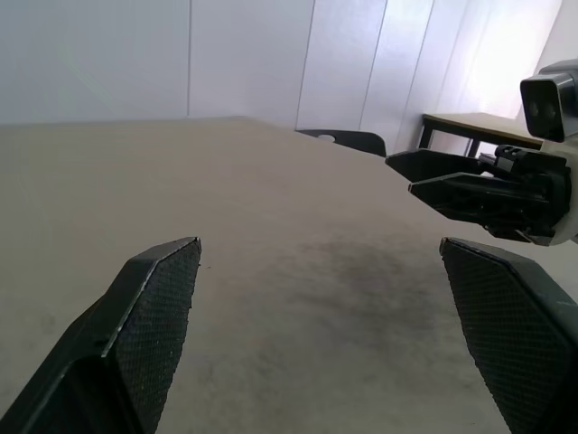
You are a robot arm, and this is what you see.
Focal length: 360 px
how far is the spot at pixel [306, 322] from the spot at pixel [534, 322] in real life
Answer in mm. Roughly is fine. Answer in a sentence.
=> My estimate is 176 millimeters.
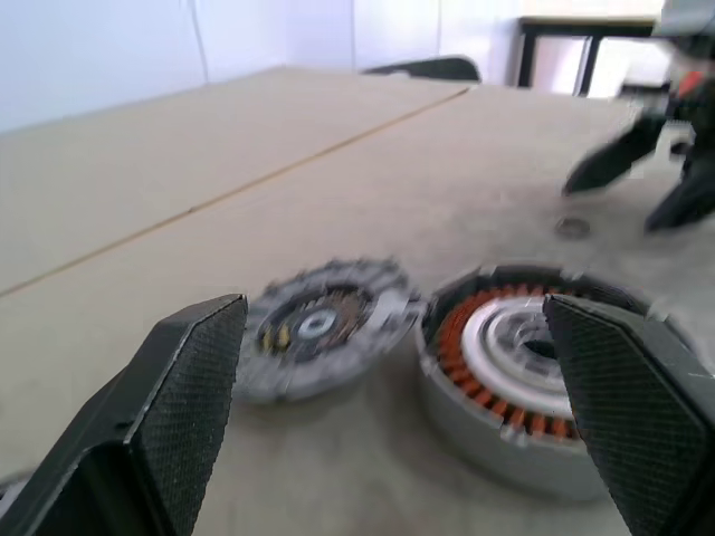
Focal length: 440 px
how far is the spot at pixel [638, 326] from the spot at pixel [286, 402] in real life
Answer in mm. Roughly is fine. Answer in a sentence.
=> My estimate is 121 millimeters.
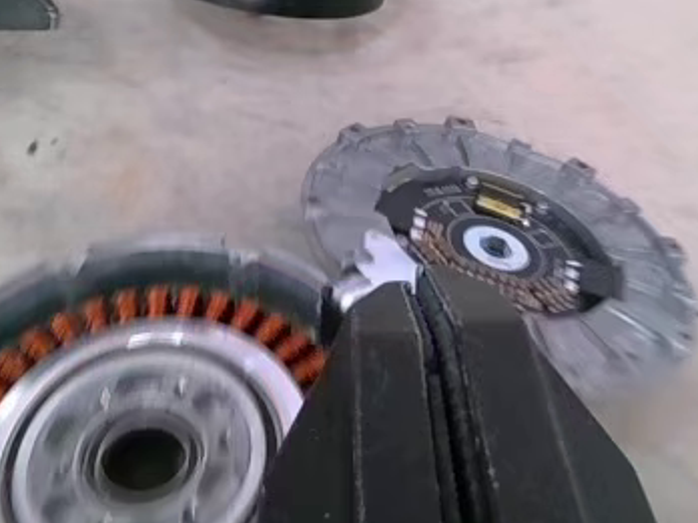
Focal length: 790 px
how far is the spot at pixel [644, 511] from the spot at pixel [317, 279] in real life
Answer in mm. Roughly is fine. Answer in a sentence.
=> My estimate is 97 millimeters.
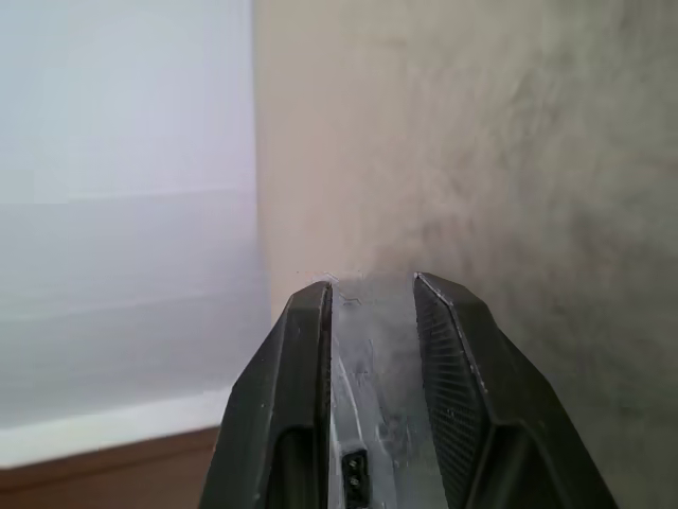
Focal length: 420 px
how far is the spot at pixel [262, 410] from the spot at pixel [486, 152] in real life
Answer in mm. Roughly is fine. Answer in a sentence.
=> My estimate is 68 millimeters.
